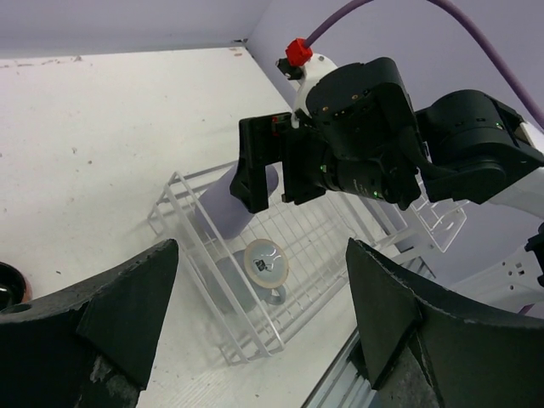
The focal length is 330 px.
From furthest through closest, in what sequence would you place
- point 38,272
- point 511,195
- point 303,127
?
point 38,272 > point 303,127 > point 511,195

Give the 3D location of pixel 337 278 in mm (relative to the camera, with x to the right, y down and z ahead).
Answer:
(122, 147, 678)

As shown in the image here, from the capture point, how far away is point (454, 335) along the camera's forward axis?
66 millimetres

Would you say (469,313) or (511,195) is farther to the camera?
(511,195)

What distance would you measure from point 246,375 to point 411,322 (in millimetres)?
464

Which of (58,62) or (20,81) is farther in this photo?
(58,62)

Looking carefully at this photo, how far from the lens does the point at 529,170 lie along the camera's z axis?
0.252m

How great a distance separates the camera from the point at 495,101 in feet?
0.901

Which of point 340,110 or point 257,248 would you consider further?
point 257,248

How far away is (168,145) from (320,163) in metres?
0.371

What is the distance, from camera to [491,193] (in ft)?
0.854

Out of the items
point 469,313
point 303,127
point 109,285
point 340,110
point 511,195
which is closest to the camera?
point 469,313

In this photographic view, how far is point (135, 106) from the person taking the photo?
60.1 centimetres

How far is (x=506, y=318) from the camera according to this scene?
0.211 ft

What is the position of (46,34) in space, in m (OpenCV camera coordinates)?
(-0.380, -0.283, 0.539)

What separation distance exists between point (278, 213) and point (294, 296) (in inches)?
6.68

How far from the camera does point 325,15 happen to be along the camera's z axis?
80.0 cm

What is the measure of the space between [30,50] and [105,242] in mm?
358

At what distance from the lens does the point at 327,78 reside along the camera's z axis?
0.261 m

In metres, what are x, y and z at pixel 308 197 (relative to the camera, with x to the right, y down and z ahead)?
(0.036, -0.010, 0.384)

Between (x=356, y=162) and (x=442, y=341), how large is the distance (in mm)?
229

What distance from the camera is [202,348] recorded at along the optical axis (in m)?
0.469

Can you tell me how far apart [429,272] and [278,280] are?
0.608 meters
